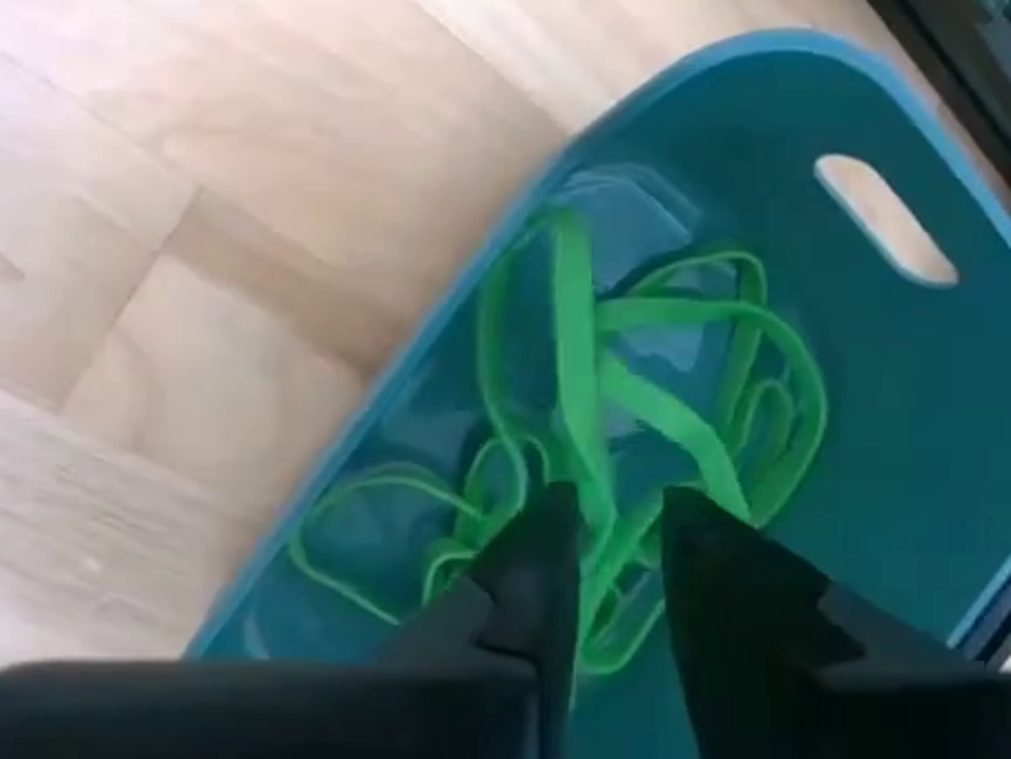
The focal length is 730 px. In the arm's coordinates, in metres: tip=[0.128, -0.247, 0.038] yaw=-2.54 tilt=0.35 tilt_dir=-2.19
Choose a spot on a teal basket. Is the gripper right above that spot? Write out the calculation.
Teal basket: pixel (958, 407)
Going straight down, the gripper lands at: (555, 440)
Error right in the picture ~ 0.070 m
Error up in the picture ~ 0.009 m
Picture right, in the arm's axes = (cos(yaw), sin(yaw)) = (cos(-2.54), sin(-2.54)) = (-0.824, -0.566)
Picture up, in the arm's axes = (-sin(yaw), cos(yaw)) = (0.566, -0.824)
Move = error right * picture right + error up * picture up = 0.070 * (-0.824, -0.566) + 0.009 * (0.566, -0.824) = (-0.053, -0.047) m
Target = tip + move = (0.128, -0.247) + (-0.053, -0.047) = (0.075, -0.294) m
Length of the move = sqrt((-0.053)**2 + (-0.047)**2) = 0.071 m
Lined up (within 0.02 m)? 0.071 >= 0.02, so no
